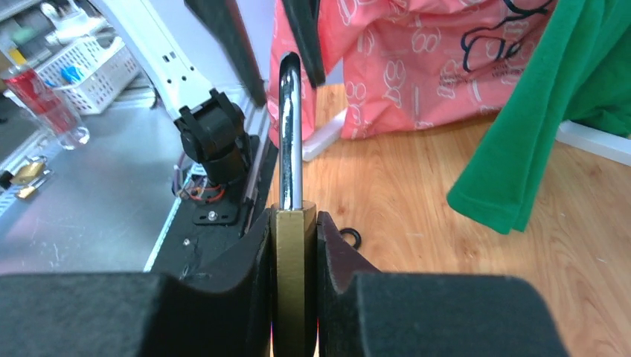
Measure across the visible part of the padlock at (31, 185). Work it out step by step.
Actual size ~ 7.5 cm
Edges: (19, 199), (48, 169)
Size in pixels = sqrt((48 - 19)**2 + (199 - 169)**2) = 42 px
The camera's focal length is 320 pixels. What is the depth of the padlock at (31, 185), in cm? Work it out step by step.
Depth = focal length * actual size / size in pixels = 320 * 7.5 / 42 = 57.1 cm
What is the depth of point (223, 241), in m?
0.45
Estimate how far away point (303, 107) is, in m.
0.49
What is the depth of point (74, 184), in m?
0.60
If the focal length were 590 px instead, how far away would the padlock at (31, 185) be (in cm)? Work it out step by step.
Depth = focal length * actual size / size in pixels = 590 * 7.5 / 42 = 105.4 cm
